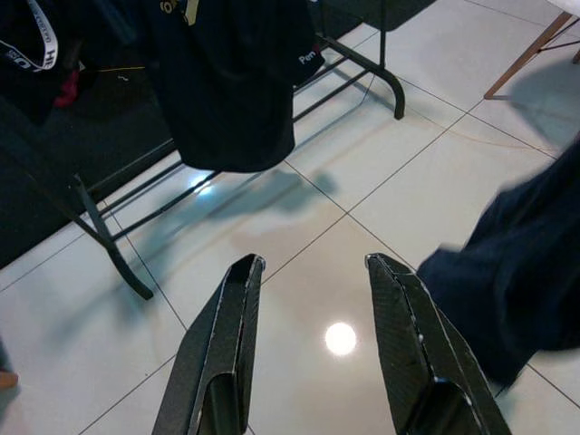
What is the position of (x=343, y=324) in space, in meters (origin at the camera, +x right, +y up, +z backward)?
(0.115, -0.269, -0.905)

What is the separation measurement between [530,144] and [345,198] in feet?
1.933

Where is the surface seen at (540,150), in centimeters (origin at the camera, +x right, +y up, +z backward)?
(72.7, 19.4, -109.9)

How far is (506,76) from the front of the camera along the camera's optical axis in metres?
1.146

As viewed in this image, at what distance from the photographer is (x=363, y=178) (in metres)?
1.116

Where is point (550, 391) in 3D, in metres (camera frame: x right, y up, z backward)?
(0.547, -0.382, -0.797)

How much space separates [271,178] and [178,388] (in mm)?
1104

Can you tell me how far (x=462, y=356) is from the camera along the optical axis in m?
0.071

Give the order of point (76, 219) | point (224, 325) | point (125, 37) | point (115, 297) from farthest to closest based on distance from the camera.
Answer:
point (115, 297) → point (76, 219) → point (125, 37) → point (224, 325)

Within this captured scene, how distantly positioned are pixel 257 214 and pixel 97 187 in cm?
47.8

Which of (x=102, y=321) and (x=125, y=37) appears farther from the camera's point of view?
(x=102, y=321)

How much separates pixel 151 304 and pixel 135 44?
64.9 centimetres

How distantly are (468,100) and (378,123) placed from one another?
314 millimetres

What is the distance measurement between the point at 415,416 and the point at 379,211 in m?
1.000

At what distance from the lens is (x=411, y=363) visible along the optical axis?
0.076 m

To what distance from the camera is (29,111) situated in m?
0.599

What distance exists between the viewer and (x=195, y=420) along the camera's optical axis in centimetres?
6.2

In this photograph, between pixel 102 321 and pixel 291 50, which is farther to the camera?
pixel 102 321

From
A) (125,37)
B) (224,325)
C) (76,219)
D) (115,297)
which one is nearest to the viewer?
(224,325)

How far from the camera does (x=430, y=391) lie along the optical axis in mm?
70

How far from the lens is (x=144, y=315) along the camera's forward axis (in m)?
0.976

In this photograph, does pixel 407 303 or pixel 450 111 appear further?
pixel 450 111

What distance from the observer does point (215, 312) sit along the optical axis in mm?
80
